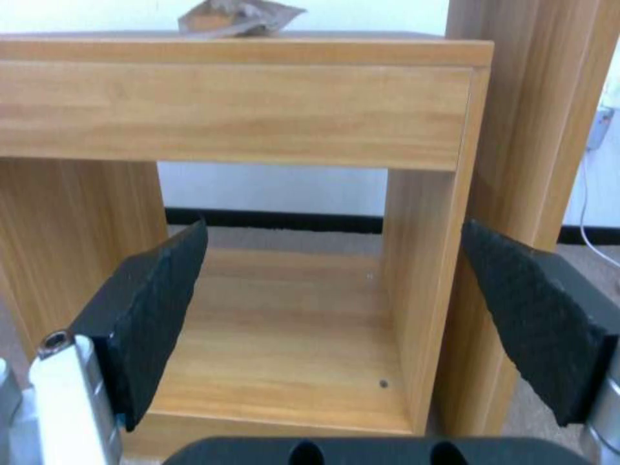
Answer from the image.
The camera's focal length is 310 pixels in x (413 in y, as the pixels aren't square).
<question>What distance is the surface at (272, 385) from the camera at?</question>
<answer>0.530 m</answer>
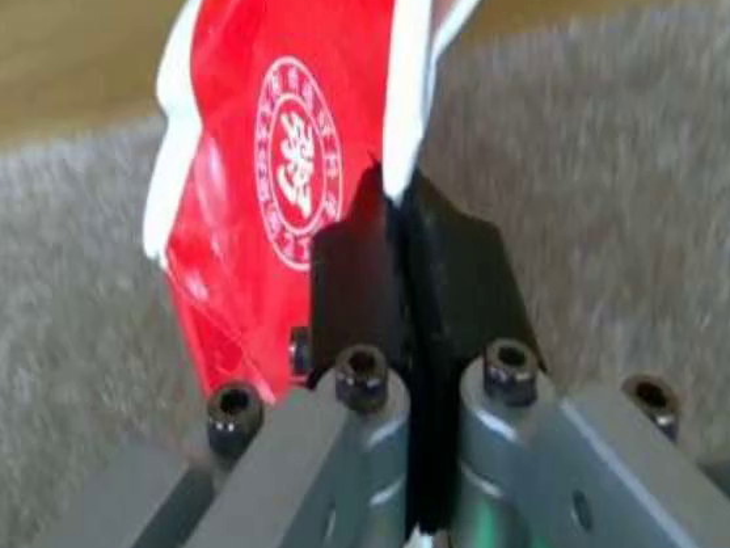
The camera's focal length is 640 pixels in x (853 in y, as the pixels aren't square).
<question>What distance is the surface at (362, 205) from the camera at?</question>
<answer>0.125 m</answer>
